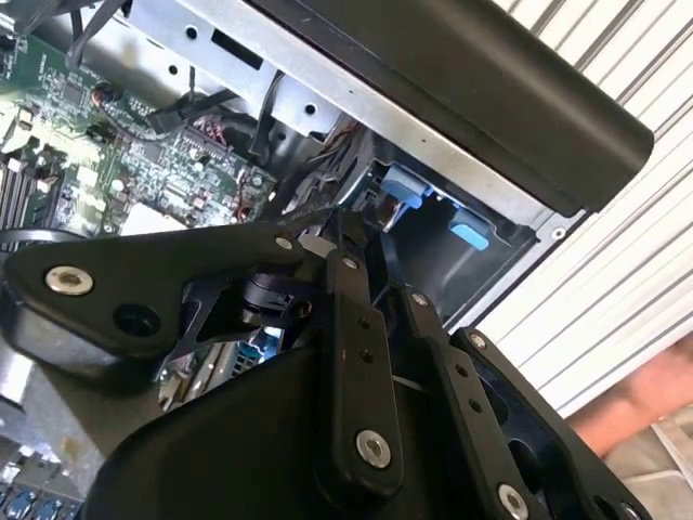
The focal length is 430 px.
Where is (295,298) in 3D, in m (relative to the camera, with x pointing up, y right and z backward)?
(-0.010, -0.013, -0.109)

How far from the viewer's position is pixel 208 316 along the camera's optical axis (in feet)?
0.323

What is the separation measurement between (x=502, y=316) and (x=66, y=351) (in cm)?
37.8

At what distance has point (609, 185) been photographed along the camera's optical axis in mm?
143

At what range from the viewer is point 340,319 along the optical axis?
3.52 inches

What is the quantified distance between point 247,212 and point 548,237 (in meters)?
0.222

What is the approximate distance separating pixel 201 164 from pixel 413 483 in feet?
0.892

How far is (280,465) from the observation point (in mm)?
62

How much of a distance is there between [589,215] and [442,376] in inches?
3.95

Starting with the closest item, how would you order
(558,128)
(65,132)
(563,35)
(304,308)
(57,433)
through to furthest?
(57,433) → (304,308) → (558,128) → (563,35) → (65,132)

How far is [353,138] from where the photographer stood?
210 millimetres

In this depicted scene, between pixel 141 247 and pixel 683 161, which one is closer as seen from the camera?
pixel 141 247

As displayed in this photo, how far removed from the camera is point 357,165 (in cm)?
17.5

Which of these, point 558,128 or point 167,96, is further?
point 167,96

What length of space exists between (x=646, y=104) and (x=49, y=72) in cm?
39.6

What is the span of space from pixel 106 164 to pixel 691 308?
496 millimetres

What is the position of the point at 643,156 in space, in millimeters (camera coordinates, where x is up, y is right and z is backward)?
(34, 99, -140)

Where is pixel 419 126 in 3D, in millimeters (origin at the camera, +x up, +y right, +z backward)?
(42, 24, -137)

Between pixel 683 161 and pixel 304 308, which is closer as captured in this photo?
pixel 304 308

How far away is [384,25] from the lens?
0.122 m

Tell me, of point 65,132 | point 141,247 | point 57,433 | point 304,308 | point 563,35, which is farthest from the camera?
point 65,132

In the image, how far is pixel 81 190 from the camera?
1.037 feet

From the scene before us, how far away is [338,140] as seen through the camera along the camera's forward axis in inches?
8.46
